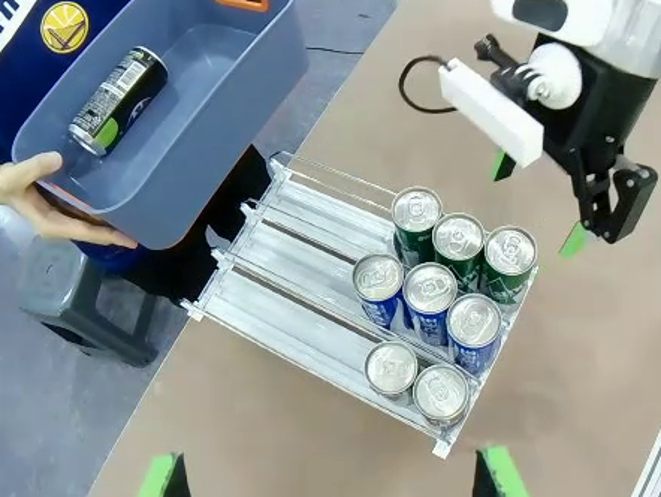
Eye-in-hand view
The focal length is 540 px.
depth reading for the surface at (295, 101):
206.0 cm.
depth at the dispenser lanes at (301, 229):
71.5 cm.
the surface at (275, 44) distance to camera:
49.3 cm.
nearest to cam (the surface at (651, 307)|the surface at (407, 105)):
The surface at (651, 307).
more remote of the surface at (624, 17) and the surface at (539, 244):
The surface at (539, 244).
the surface at (142, 48) camera distance:
52.0 cm.
estimated 3D distance, the surface at (624, 17) to the dispenser lanes at (301, 229):
51.6 cm.
